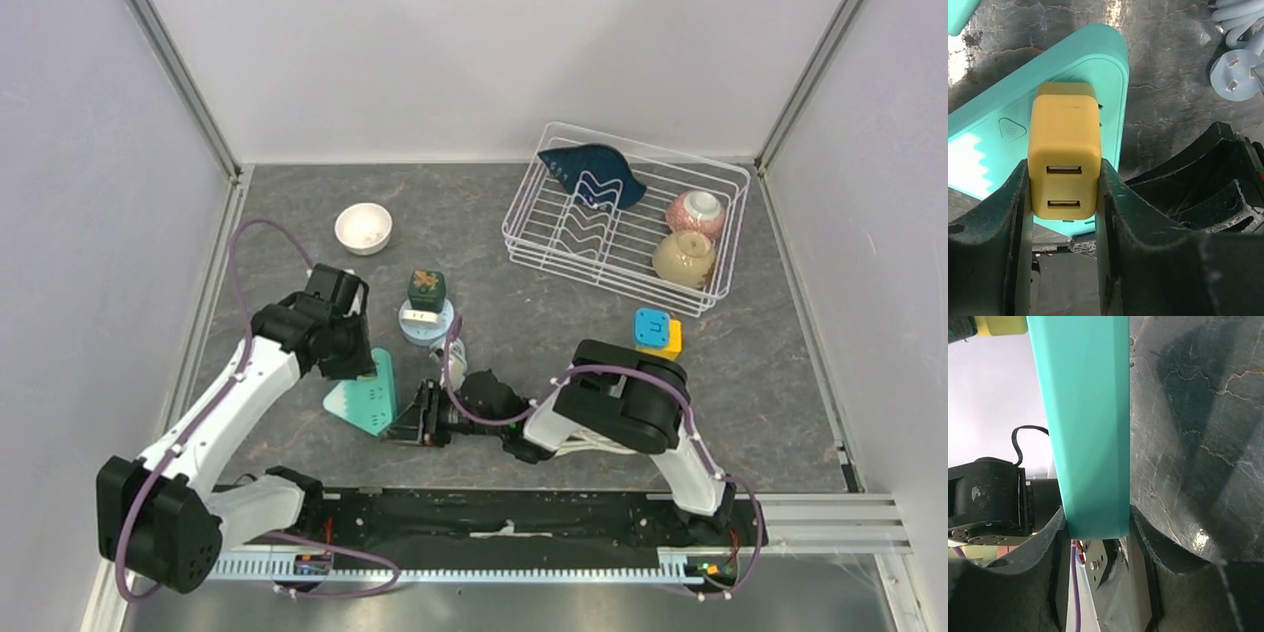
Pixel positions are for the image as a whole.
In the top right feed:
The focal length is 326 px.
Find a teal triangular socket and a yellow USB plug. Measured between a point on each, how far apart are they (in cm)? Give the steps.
Teal triangular socket: pixel (979, 162), depth ≈ 18.0 cm
Yellow USB plug: pixel (1064, 149), depth ≈ 11.6 cm
Gap in the image plane ≈ 5.0 cm
Depth gap = 18.0 - 11.6 = 6.4 cm
Straight-line distance = sqrt(gap in the image plane^2 + depth gap^2) = sqrt(5.0^2 + 6.4^2) = 8.1 cm
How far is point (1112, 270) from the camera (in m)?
0.078
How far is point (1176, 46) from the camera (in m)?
0.233
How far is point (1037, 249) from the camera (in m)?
0.305
